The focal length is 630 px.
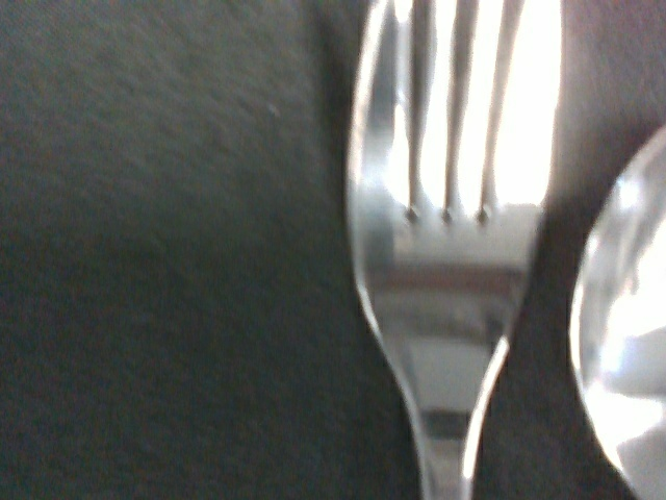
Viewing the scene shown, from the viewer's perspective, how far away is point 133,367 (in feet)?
0.322

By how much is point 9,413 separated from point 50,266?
0.93 inches

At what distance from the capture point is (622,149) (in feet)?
0.316

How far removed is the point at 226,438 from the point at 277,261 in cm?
2.8

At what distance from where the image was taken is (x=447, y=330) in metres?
0.095

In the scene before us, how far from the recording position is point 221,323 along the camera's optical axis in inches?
3.85

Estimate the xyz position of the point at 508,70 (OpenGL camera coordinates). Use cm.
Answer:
(2.5, 2.6, -9.1)

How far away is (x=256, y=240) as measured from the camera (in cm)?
9.7

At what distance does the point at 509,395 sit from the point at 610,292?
0.86 inches

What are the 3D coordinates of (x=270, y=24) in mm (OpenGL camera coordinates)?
(-10, 34, -96)

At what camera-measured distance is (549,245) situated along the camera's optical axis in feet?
0.317

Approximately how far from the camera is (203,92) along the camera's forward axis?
97 mm

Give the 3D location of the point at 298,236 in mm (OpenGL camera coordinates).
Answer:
(-6, 2, -97)

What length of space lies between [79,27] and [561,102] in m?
0.074

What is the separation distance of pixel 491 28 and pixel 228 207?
0.046 metres

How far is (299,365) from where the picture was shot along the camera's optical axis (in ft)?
0.321

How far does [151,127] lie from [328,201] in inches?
1.15

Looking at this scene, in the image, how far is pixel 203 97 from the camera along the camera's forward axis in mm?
97
